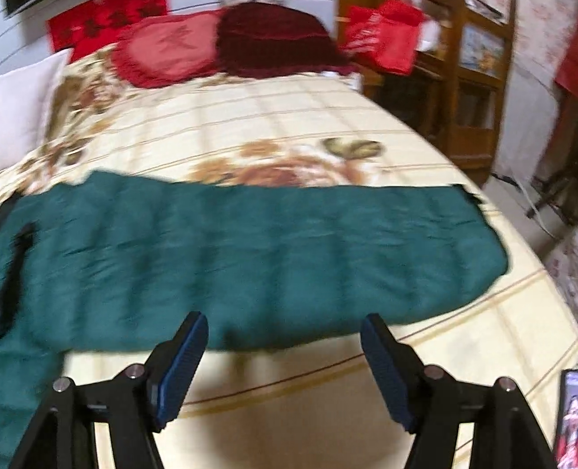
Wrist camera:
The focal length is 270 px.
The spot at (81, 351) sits 15.4 centimeters from the camera.
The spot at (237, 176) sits 29.5 centimeters from the camera.
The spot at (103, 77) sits 64.8 centimeters from the camera.
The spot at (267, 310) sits 16.1 centimeters from the camera.
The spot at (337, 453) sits 11.9 centimeters from the camera.
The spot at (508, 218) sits 87.9 centimeters from the camera.
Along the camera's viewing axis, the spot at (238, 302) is 16.1 centimeters out.
